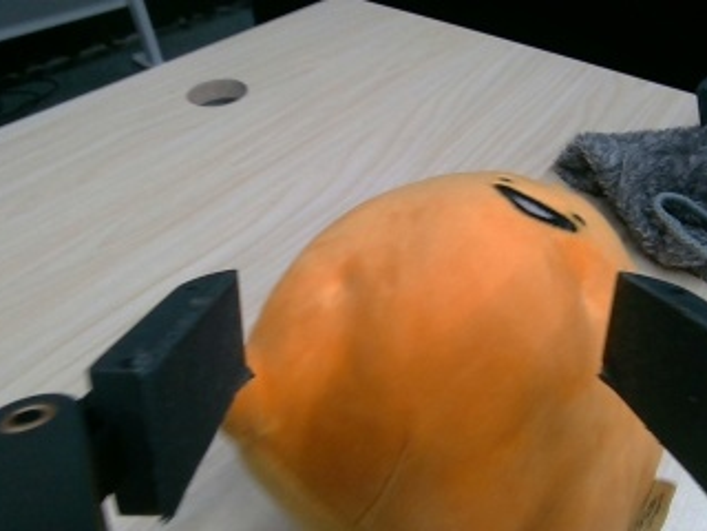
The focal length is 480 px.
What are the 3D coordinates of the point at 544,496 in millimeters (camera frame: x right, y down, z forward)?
(45, 54, 108)

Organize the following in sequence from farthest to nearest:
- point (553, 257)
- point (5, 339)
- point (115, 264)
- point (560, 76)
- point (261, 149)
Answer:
point (560, 76) → point (261, 149) → point (115, 264) → point (5, 339) → point (553, 257)

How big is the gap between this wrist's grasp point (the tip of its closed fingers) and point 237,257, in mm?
182

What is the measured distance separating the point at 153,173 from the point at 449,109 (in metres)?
0.227

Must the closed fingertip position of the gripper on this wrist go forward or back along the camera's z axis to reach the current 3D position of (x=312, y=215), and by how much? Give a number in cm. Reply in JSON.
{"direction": "forward", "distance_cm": 18.4}

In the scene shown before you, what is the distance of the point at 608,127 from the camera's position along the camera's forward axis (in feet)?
1.161

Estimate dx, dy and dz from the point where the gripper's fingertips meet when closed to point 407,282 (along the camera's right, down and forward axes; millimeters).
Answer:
(-5, -4, -13)

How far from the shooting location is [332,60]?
448 millimetres

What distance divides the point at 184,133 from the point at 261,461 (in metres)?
0.319

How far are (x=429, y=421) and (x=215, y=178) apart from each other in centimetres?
26.6

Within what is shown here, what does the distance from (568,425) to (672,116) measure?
1.221 feet

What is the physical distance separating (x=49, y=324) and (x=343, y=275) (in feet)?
0.672

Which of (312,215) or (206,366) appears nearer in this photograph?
(206,366)

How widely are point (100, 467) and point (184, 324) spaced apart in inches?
0.87

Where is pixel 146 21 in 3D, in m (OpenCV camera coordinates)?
(-0.780, -0.927, 1.858)

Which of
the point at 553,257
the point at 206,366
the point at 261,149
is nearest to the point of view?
the point at 206,366

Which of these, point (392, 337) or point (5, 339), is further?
point (5, 339)

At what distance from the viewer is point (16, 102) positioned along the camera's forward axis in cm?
184.8

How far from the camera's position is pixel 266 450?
0.102 m

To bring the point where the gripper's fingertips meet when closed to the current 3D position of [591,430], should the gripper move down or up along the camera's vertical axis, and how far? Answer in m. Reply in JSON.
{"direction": "down", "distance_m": 0.026}

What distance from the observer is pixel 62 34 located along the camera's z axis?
1.918 metres

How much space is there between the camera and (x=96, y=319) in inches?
9.82

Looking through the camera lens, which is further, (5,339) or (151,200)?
(151,200)

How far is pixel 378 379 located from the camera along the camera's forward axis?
0.095 metres

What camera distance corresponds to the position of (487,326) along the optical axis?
0.093 m

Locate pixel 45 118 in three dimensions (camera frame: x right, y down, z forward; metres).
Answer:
(-0.244, -0.117, 0.394)

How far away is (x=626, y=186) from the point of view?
0.860 ft
